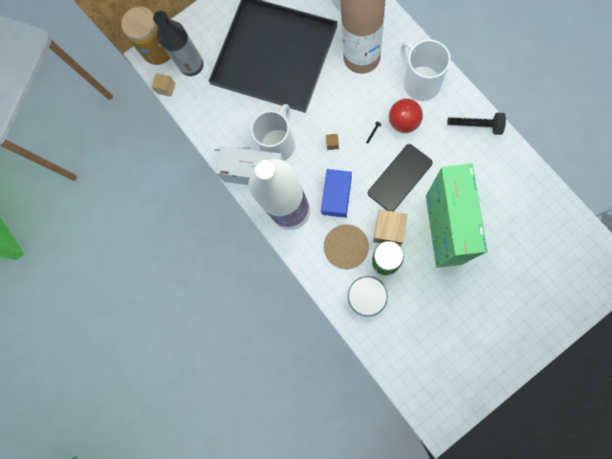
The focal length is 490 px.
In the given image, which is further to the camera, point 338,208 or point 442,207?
point 338,208

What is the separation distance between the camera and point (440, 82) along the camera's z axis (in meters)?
1.043

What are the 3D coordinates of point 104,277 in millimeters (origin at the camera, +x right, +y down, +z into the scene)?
(-807, 195, 2011)

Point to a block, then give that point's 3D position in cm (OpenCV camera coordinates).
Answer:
(336,193), at (6.6, -7.7, 104.7)

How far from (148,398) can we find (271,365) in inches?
19.15

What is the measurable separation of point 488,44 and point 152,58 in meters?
1.467

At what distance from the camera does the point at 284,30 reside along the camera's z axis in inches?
46.26

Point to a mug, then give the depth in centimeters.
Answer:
(273, 132), 113.0 centimeters

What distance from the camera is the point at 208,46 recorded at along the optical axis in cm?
119.1

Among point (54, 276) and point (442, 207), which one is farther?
point (54, 276)

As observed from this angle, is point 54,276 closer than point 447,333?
No

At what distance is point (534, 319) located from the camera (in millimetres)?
1000

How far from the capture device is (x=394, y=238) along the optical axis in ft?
3.281

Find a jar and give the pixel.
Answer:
(143, 34)

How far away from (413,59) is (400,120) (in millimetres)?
151

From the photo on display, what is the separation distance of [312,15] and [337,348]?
47.23 inches

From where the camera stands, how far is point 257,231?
77.90 inches

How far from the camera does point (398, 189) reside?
3.515 feet

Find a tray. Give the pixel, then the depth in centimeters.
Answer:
[273,54], 116.7 centimeters

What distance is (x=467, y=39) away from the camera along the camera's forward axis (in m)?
2.032

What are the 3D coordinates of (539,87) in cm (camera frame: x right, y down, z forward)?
(96.6, -58.6, 196.2)
